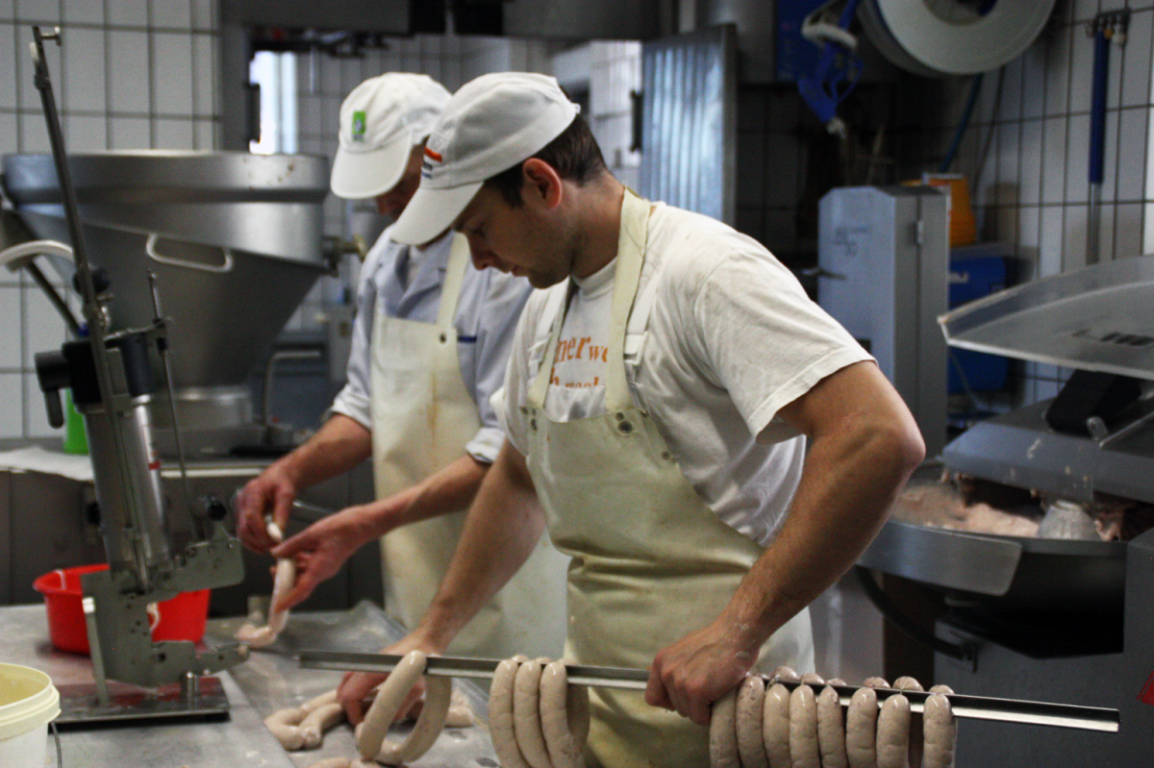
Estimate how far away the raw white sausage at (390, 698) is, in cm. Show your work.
Edges: (420, 651), (360, 755)
Physical size ≈ 14.5 cm
Size in pixels = √((420 - 360)² + (755 - 651)²) = 120 px
Focal length ≈ 1150 px
Depth = focal length · physical size / size in pixels = 1150 · 14.5 / 120 = 139.0 cm
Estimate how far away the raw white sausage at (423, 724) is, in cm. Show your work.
Edges: (449, 677), (392, 765)
Physical size ≈ 12.9 cm
Size in pixels = √((449 - 392)² + (765 - 677)²) = 105 px
Depth = focal length · physical size / size in pixels = 1150 · 12.9 / 105 = 141.3 cm
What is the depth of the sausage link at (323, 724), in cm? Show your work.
Edges: (341, 705), (303, 745)
Physical size ≈ 7.3 cm
Size in pixels = √((341 - 303)² + (745 - 705)²) = 55 px
Depth = focal length · physical size / size in pixels = 1150 · 7.3 / 55 = 152.6 cm
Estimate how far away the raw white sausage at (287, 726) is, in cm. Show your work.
Edges: (288, 707), (287, 750)
Physical size ≈ 5.5 cm
Size in pixels = √((288 - 287)² + (750 - 707)²) = 43 px
Depth = focal length · physical size / size in pixels = 1150 · 5.5 / 43 = 147.1 cm
